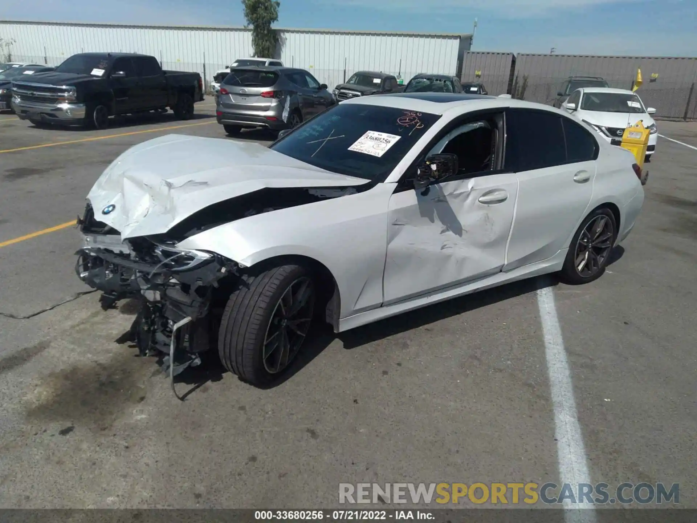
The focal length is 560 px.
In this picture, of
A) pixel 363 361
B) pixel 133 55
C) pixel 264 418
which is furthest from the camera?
pixel 133 55

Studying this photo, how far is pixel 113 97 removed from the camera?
1446 cm

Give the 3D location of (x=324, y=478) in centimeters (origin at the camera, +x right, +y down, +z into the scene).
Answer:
(-12, 108, 277)

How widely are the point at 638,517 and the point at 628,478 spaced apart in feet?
0.82

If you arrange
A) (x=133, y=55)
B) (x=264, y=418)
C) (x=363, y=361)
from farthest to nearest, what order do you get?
(x=133, y=55) → (x=363, y=361) → (x=264, y=418)

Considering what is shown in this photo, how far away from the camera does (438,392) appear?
11.6 ft

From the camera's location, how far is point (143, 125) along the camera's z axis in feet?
51.6

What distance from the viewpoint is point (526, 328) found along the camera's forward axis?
14.7ft

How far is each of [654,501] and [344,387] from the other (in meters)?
1.77

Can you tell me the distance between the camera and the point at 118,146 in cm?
1195

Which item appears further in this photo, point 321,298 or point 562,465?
point 321,298

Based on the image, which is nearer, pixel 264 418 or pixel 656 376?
pixel 264 418

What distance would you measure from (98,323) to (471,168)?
3.05 meters

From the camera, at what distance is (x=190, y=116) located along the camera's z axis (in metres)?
17.7

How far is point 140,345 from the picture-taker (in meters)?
3.44

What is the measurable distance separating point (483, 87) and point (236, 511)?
78.7 feet

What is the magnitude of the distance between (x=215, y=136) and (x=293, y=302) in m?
11.2

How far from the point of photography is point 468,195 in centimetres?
408

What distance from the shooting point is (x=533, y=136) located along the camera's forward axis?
15.3 ft

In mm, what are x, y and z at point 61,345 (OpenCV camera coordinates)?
(-1957, 571, 3795)

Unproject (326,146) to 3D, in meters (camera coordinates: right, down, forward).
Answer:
(-0.17, -0.90, 4.36)

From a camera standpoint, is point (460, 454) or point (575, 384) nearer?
point (460, 454)

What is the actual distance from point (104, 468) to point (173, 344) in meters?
0.71
